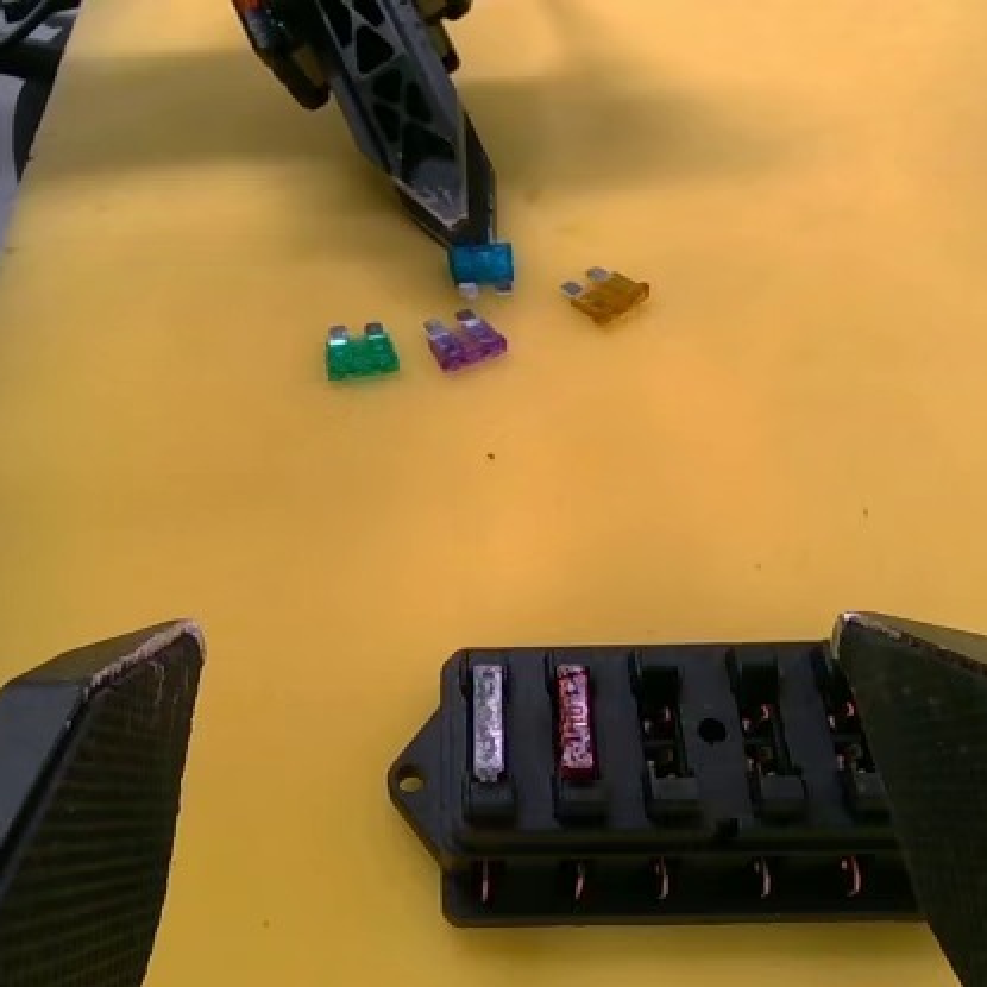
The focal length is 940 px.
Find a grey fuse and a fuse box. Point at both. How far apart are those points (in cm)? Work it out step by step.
Grey fuse: at (488, 714), depth ≈ 17.3 cm
Fuse box: at (674, 786), depth ≈ 16.6 cm
Difference across the image ≈ 3.5 cm
Depth difference = 17.3 - 16.6 = 0.7 cm
Straight-line distance = √(difference across the image² + depth difference²) = √(3.5² + 0.7²) = 3.6 cm
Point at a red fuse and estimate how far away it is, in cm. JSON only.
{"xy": [574, 714], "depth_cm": 17.2}
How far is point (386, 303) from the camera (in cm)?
28.4
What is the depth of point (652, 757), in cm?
17.5
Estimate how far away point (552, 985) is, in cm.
18.1
